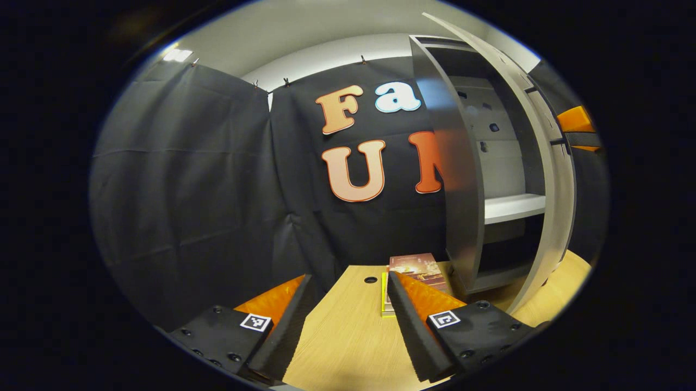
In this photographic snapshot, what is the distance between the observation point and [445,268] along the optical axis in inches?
24.57

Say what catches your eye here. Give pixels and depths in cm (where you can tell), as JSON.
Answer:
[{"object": "wooden table", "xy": [348, 347]}, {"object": "cabinet", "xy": [463, 206], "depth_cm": 39.5}]

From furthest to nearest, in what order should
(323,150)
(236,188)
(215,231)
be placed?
(323,150)
(236,188)
(215,231)

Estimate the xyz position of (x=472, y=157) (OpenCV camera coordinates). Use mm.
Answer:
(257, -93, 280)

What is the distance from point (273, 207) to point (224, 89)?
2.585 ft

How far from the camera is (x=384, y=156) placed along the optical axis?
73.4 cm

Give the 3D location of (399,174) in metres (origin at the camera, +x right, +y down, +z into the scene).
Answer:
(0.226, -0.109, 0.719)

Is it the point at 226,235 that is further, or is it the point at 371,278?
the point at 371,278

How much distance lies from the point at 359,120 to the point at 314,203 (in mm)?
534

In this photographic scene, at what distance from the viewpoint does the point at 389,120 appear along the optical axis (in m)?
0.721

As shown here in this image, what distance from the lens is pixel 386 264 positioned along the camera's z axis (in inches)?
32.58

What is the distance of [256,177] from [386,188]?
0.618 m

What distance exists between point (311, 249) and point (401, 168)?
2.193 feet

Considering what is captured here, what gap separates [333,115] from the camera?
815 millimetres

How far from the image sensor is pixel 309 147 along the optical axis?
872 mm

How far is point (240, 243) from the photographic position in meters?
0.625

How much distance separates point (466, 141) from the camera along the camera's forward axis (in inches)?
11.47

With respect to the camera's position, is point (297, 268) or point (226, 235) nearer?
point (226, 235)
